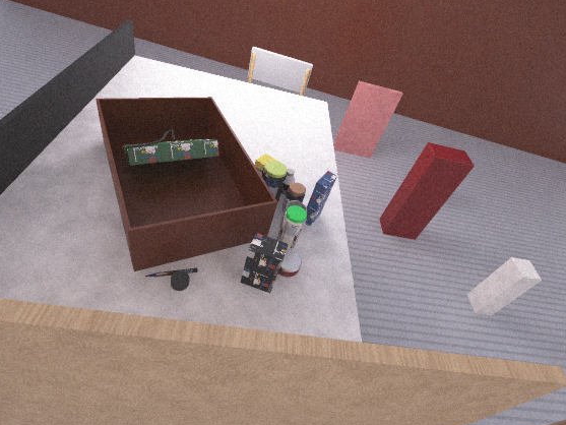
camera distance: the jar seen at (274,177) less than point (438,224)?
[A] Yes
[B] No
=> A
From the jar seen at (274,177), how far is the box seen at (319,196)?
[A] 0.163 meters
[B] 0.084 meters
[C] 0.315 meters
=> A
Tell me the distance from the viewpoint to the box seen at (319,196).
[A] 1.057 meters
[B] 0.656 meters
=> A
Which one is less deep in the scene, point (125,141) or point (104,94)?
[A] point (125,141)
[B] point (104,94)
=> A
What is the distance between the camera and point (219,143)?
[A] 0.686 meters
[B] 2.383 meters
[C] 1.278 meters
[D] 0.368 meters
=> C
